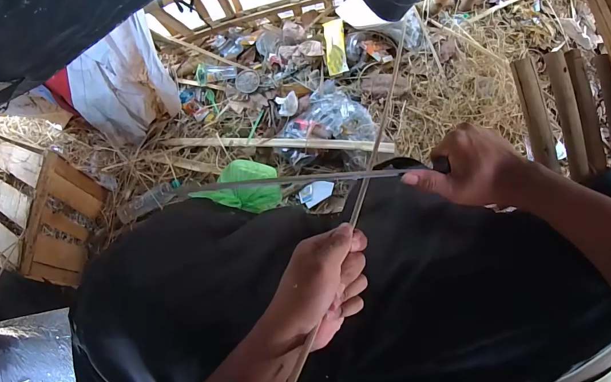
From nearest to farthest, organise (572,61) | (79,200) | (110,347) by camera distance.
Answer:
(110,347), (572,61), (79,200)

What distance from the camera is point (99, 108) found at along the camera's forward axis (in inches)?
30.22

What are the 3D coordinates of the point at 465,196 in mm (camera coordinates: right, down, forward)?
(169, 5, 346)

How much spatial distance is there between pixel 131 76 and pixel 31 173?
396 mm

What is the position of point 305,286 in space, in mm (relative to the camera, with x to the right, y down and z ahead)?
(-1, 80, 289)

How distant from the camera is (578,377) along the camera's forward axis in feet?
0.826

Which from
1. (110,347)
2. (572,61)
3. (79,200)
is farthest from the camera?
(79,200)

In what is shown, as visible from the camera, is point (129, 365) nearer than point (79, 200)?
Yes

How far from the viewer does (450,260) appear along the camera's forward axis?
37.5 cm

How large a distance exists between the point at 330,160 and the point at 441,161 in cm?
68.1

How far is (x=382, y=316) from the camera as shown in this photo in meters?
0.372

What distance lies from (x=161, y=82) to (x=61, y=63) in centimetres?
26.5

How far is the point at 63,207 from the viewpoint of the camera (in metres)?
1.053

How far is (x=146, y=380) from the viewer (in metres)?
0.325

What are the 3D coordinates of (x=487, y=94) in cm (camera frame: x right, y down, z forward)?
(56.6, -30.6, 96.4)

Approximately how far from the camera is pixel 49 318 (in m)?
0.542

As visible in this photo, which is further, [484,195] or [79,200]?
[79,200]

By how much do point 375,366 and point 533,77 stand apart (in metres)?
0.525

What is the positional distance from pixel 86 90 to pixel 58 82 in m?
0.083

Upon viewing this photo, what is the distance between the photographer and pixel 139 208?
0.977 m

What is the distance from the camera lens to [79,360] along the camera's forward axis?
0.355m

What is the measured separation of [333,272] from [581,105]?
58.8 centimetres

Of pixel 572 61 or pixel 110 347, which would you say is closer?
pixel 110 347
